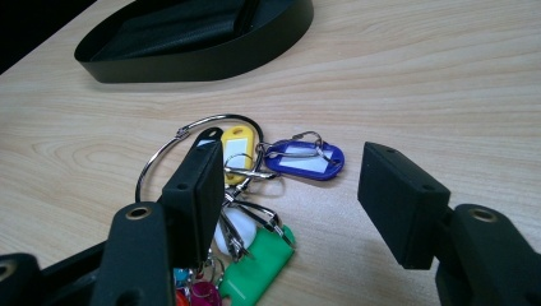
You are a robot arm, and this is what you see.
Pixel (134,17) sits 38.0cm from the camera.
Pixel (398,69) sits 17.9cm from the camera.
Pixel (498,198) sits 11.4cm from the camera.
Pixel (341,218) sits 13.0cm from the camera.
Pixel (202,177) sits 7.8cm from the camera.
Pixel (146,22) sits 33.6cm from the camera.
